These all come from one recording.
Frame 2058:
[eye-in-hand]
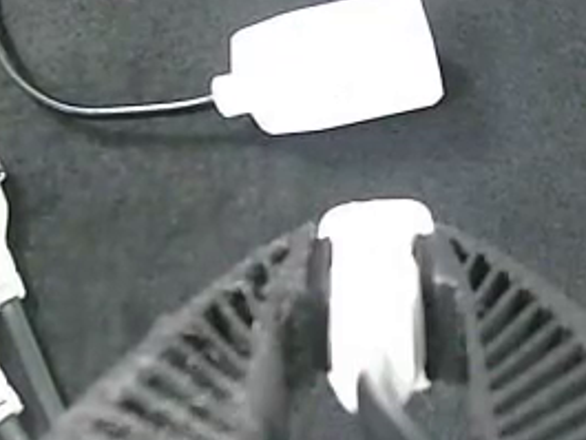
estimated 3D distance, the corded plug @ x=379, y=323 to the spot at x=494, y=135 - 130 mm
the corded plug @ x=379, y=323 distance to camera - 126 mm
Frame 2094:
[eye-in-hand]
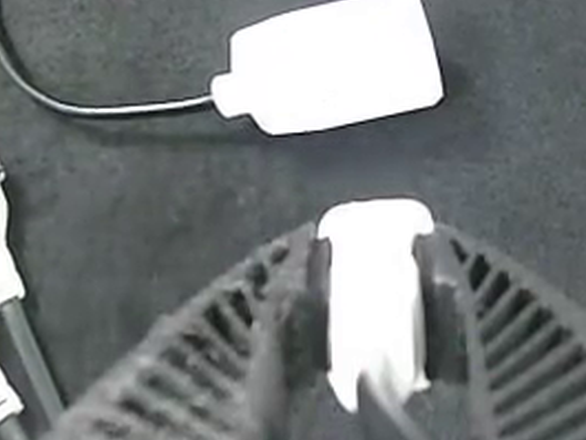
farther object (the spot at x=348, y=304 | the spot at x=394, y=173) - The spot at x=394, y=173
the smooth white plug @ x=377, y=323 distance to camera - 125 mm
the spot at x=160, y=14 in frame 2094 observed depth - 277 mm
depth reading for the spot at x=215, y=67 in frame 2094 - 269 mm
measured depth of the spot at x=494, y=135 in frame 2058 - 246 mm
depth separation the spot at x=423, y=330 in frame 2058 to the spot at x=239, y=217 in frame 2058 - 125 mm
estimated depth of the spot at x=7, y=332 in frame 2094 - 253 mm
